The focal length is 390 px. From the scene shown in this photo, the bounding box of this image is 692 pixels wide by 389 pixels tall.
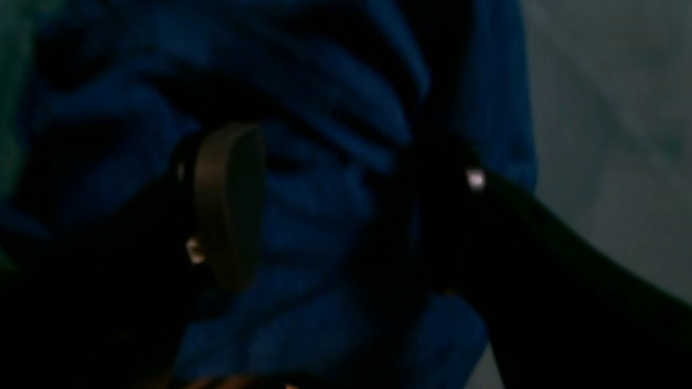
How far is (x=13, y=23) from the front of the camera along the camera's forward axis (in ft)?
0.859

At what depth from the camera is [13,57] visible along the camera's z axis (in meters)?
0.264

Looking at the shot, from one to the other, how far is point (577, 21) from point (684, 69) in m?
0.040

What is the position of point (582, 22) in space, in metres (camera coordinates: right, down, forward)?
(0.093, -0.067, 0.149)

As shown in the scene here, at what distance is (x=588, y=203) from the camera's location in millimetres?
154

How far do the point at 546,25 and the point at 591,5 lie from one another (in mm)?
16

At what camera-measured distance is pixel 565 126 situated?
15.6cm

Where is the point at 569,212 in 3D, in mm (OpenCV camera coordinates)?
(88, 7, 155)

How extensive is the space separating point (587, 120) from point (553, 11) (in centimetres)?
4.6

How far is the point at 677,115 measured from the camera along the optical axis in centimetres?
14.0

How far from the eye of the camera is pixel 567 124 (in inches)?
6.12

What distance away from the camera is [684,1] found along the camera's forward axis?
13.6 centimetres

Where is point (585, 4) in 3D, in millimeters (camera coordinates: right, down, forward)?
(93, -74, 148)

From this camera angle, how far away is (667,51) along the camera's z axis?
140mm

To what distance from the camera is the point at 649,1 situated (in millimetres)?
140
